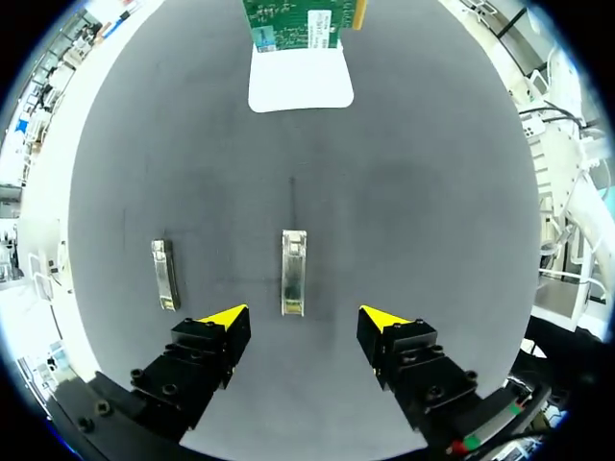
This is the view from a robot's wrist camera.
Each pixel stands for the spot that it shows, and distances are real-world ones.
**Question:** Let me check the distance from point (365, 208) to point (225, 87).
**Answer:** 15.9 cm

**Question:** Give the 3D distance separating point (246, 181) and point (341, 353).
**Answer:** I'd say 14.8 cm.

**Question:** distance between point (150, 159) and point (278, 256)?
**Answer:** I'd say 14.9 cm.

